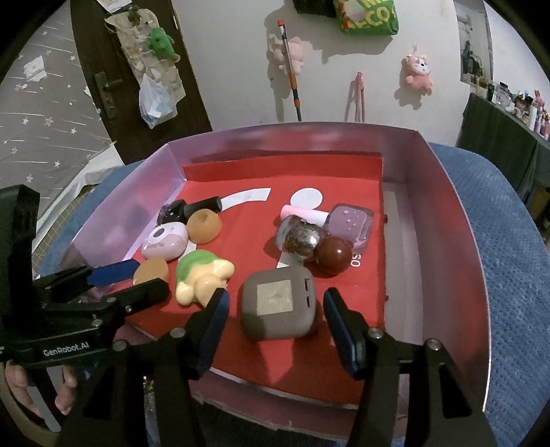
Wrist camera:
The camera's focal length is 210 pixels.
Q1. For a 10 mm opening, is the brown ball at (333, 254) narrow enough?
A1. no

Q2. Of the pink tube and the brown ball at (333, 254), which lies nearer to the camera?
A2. the brown ball

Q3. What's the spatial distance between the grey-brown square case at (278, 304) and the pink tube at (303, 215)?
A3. ~78 mm

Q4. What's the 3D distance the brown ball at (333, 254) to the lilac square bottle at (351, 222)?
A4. ~34 mm

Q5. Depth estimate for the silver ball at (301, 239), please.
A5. ~149 mm

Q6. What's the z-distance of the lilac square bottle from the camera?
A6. ~153 mm

